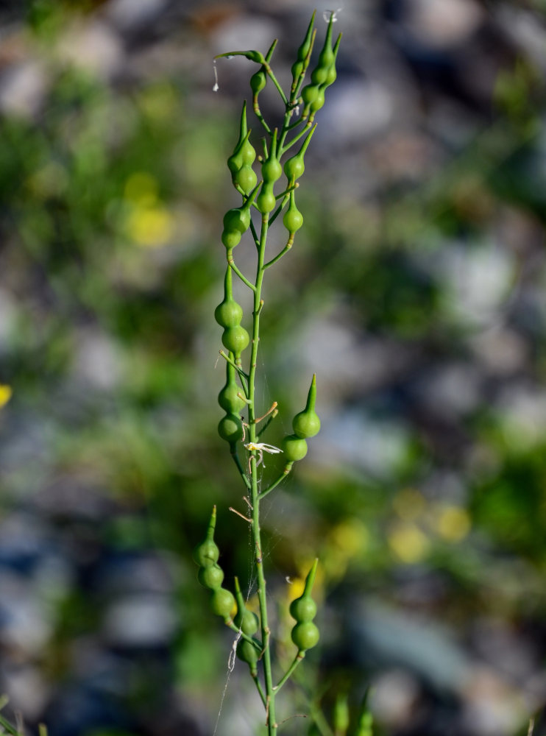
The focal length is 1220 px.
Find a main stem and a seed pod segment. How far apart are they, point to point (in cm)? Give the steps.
Main stem: at (255, 490), depth ≈ 37.7 cm
Seed pod segment: at (246, 628), depth ≈ 39.1 cm
Offset in the image plane ≈ 4.6 cm
Depth offset = 39.1 − 37.7 = 1.4 cm
Total distance = √(offset in the image plane² + depth offset²) = √(4.6² + 1.4²) = 4.8 cm
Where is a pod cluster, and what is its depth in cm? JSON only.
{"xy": [214, 572], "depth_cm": 37.9}
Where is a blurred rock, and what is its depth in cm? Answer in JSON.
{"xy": [140, 621], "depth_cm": 91.8}
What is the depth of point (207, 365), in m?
1.091
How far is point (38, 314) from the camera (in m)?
1.140
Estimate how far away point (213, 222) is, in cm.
125.4
